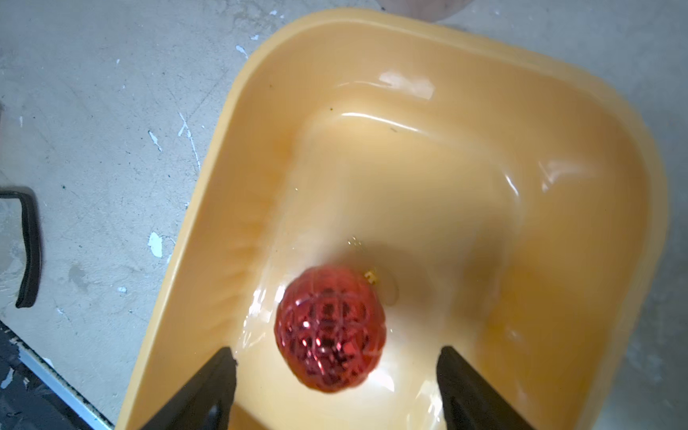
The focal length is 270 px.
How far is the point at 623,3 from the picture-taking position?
0.150m

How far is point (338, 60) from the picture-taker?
0.443 feet

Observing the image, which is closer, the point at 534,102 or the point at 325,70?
the point at 534,102

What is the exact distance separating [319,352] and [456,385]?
57 millimetres

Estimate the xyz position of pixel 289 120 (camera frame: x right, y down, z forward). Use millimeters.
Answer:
(-32, -51, 154)

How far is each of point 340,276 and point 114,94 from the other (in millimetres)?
222

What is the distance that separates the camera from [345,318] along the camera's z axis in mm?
119

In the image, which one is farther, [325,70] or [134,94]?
[134,94]

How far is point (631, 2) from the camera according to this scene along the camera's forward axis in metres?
0.150

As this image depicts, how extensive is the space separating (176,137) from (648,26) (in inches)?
11.55

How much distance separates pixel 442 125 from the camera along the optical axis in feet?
0.512

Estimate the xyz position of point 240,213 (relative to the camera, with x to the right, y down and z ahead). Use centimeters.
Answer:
(-6.0, -0.1, 15.2)

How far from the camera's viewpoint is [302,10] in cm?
17.8

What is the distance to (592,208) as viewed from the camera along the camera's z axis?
0.108 m

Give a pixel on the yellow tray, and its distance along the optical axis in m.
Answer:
[573, 147], 0.112 m

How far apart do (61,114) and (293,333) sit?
25.7cm

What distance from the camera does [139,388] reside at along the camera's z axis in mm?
117
